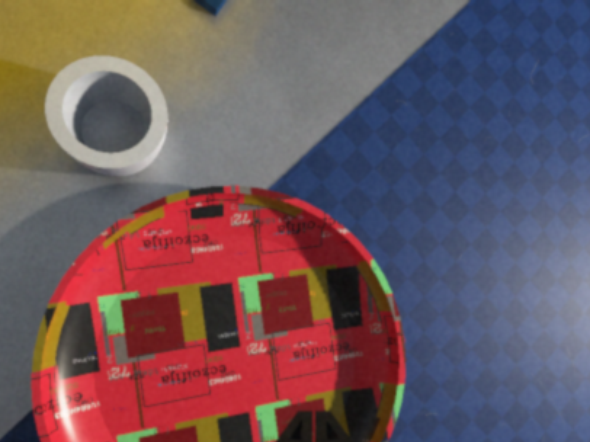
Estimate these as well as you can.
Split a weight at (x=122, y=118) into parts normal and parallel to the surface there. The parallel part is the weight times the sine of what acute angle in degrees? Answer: 0°
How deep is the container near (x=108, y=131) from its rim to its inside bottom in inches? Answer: 0.9 inches
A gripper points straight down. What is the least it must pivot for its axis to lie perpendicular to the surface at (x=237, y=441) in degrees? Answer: 0°
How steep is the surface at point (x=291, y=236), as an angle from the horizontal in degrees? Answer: 24°
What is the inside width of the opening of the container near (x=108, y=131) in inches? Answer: 1.1 inches
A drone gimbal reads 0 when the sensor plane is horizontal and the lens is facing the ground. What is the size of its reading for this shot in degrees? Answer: 15°
